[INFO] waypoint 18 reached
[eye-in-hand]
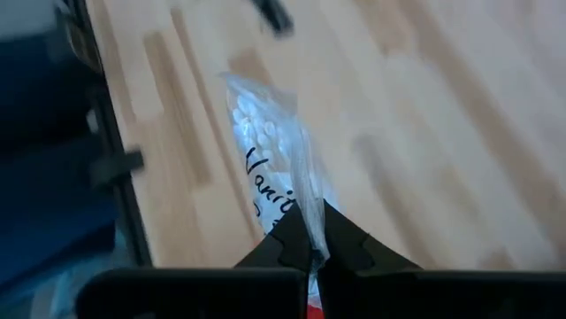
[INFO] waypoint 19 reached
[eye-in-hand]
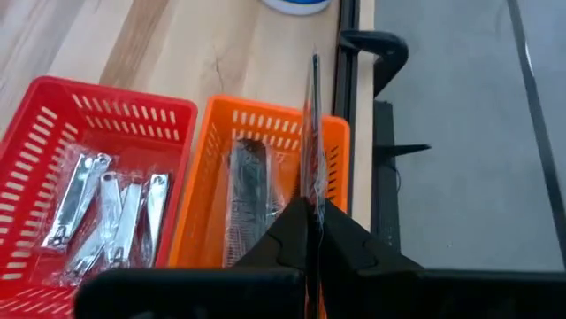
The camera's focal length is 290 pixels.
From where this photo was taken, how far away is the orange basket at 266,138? 10.3 inches, roughly.
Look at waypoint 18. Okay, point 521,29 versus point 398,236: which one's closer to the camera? That would be point 398,236.
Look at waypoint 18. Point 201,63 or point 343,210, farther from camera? Point 201,63 lies farther out.
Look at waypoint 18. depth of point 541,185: About 11.1 inches from the camera.
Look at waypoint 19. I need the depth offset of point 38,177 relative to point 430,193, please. About -41.9 inches.
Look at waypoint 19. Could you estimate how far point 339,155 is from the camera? Approximately 9.1 inches.
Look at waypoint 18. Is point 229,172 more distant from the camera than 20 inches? No.
